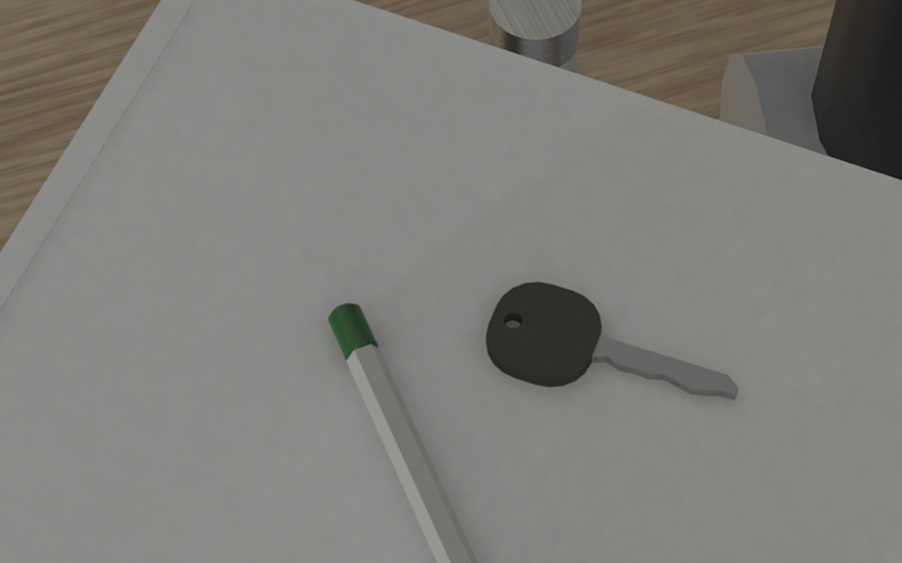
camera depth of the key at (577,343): 21.2 inches
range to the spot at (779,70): 34.4 inches
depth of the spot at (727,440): 20.8 inches
